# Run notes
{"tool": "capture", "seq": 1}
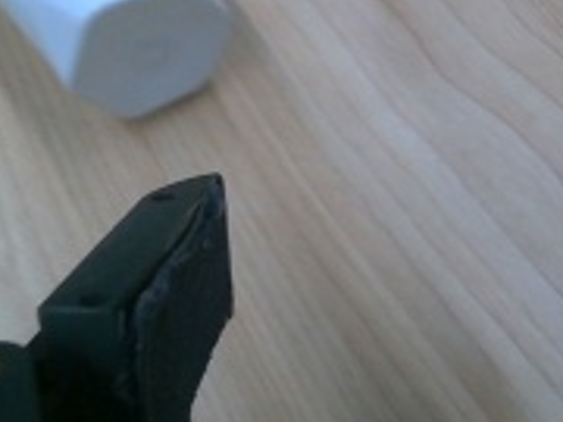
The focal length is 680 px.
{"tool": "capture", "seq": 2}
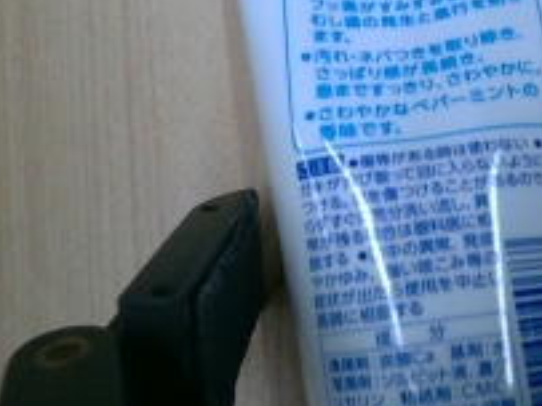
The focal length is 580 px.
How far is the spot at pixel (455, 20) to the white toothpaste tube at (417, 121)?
0.7 in
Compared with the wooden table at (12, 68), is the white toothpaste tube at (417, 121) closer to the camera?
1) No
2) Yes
2
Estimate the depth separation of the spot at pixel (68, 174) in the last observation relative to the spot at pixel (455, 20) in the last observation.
1.1 in
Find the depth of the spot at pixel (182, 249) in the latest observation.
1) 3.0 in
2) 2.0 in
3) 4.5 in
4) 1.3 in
1
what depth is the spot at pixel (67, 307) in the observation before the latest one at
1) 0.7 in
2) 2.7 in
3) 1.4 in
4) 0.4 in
2
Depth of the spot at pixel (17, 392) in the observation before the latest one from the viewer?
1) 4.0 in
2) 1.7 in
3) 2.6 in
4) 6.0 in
3
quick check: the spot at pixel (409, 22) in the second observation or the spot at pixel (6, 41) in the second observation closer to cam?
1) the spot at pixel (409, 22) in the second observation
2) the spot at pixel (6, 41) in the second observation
1
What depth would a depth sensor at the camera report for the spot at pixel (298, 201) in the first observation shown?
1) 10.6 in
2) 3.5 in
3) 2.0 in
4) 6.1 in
4
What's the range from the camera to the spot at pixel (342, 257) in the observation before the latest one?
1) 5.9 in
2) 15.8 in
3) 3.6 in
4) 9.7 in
1
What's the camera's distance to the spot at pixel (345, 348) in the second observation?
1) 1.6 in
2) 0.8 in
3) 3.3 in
3
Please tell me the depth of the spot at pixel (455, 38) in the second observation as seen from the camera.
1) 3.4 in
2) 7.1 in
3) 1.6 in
1
